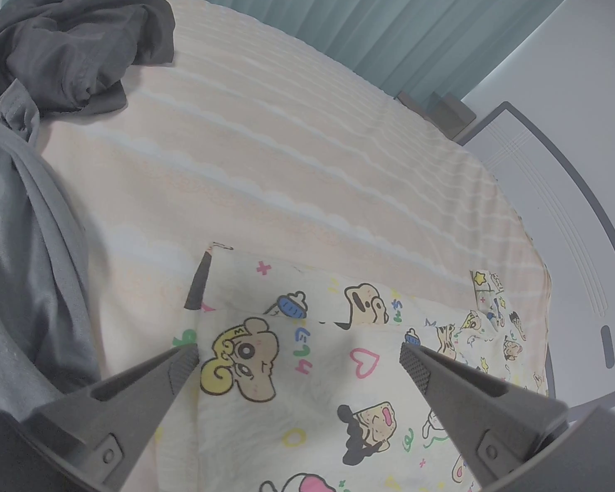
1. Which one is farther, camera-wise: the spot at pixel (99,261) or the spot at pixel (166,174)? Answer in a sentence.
It's the spot at pixel (166,174).
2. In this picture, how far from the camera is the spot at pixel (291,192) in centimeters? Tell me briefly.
Estimated at 18.3 centimeters.
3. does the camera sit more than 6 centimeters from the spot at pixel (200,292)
yes
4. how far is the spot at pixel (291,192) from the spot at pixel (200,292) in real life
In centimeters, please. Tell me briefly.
Around 11.5 centimeters.
